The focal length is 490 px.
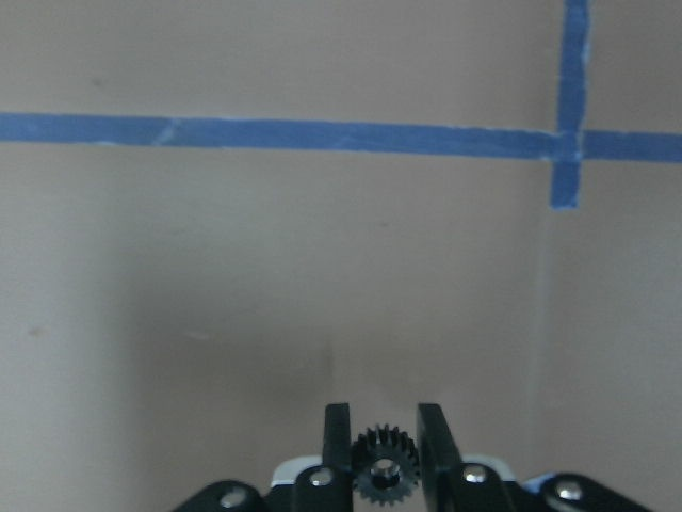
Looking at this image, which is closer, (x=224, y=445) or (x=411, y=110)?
(x=411, y=110)

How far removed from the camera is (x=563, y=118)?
0.180 meters

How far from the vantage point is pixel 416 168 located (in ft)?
0.602

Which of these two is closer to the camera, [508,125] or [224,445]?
[508,125]

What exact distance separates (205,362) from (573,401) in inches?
5.81

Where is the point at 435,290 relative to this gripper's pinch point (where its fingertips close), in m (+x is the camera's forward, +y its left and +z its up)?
(0.030, -0.023, 0.045)

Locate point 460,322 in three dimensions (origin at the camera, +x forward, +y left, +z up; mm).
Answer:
(192, -46, -25)

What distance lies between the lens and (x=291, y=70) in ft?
0.588

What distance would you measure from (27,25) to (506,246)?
19.5 centimetres

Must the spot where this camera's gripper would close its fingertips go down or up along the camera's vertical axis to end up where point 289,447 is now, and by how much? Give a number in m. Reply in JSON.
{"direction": "down", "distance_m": 0.020}

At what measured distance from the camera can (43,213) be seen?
0.189 metres

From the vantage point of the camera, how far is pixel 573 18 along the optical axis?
0.174 m

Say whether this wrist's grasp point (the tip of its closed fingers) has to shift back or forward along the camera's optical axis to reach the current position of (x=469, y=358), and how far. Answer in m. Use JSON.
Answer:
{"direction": "forward", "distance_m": 0.034}

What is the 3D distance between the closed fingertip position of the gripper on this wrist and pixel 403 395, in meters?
0.039

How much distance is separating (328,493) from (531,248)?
0.122 metres

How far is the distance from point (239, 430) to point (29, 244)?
110 millimetres

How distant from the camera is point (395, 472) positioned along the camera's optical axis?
15.0cm

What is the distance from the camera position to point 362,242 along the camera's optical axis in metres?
0.188

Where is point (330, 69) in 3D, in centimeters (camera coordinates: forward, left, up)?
(17.9, 0.5, 6.8)

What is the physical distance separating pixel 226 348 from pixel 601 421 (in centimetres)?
15.3

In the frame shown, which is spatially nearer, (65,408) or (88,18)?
(88,18)

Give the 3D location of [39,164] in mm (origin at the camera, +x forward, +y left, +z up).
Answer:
(186, 115, 35)

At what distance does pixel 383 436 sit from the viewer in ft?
0.497

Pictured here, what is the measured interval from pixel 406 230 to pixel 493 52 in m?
0.071

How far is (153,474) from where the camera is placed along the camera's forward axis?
205mm
